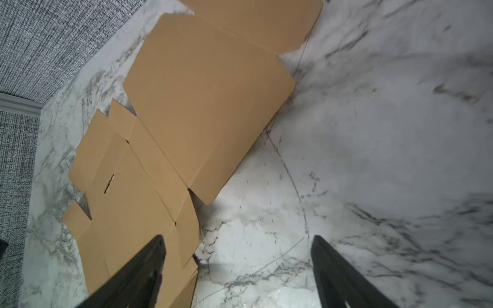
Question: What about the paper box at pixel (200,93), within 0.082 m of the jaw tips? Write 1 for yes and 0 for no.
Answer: 0

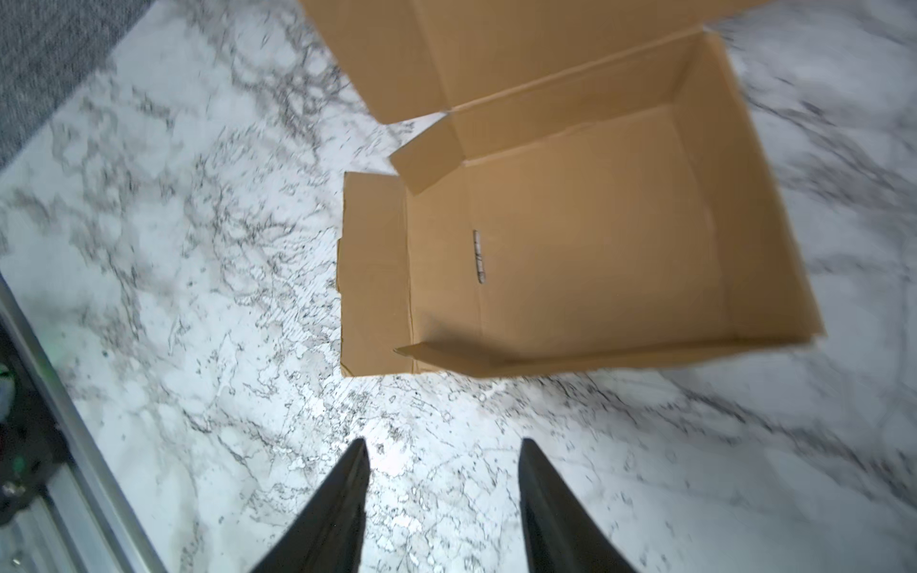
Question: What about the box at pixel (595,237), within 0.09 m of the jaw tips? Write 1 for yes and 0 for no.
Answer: 0

